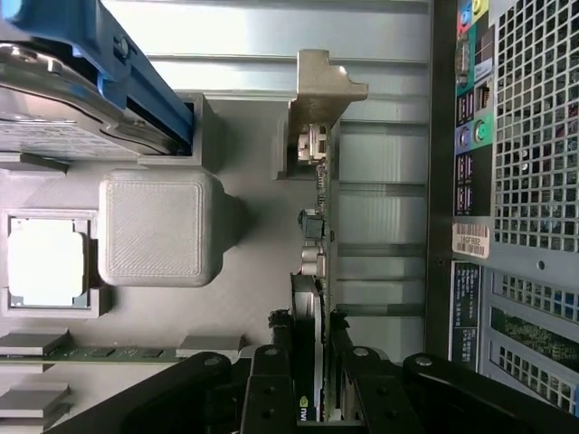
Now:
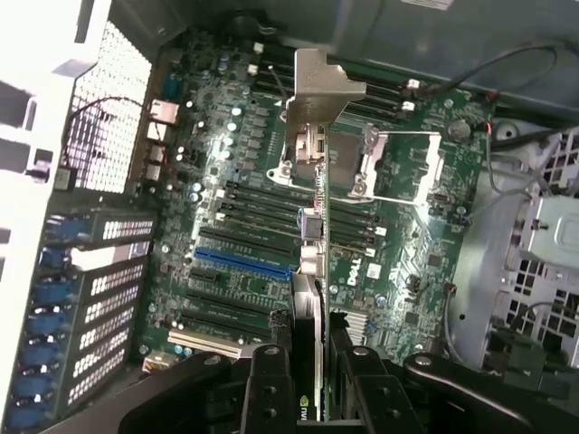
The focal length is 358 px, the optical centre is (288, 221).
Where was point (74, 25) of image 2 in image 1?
out of view
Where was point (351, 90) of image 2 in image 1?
moved
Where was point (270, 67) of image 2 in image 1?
out of view
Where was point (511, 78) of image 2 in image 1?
out of view
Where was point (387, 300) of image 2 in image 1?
out of view
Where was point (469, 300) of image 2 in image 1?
out of view
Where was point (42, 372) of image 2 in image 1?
out of view
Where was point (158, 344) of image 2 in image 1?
out of view
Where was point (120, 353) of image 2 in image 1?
out of view
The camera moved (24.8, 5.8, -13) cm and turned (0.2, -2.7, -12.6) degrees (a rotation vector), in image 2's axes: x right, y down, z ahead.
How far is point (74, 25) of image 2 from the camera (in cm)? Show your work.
In image 1: out of view, so can't triangulate
Depth: about 20.4 cm
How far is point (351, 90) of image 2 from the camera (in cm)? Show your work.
In image 1: it moved, so can't triangulate
Depth: about 11.6 cm
